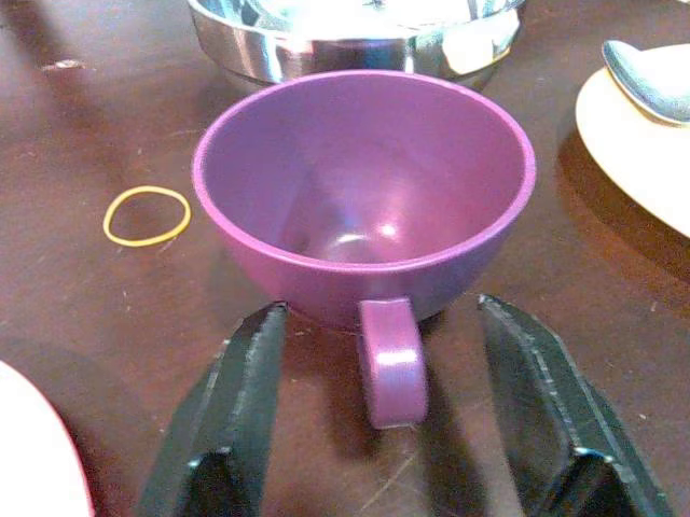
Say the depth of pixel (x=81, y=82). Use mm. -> 313 mm
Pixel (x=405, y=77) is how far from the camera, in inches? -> 6.6 in
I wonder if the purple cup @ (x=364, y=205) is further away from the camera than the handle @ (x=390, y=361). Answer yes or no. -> yes
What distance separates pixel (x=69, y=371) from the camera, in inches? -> 6.4 in
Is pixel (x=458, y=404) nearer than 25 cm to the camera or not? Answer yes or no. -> yes
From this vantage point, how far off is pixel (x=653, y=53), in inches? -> 10.4 in
